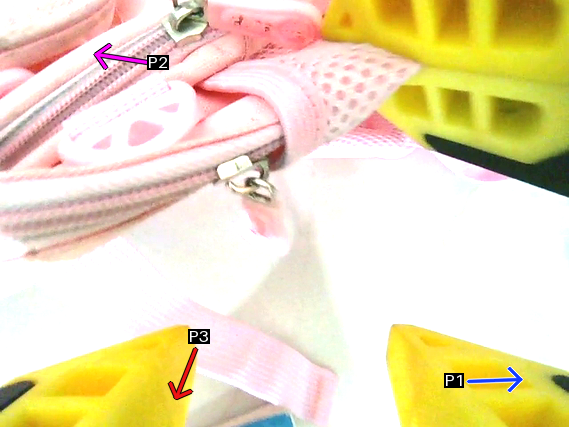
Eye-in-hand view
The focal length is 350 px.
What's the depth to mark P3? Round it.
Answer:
8 cm
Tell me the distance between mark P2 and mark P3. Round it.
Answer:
9 cm
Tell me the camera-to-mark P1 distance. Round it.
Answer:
6 cm
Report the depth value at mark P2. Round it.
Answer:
9 cm
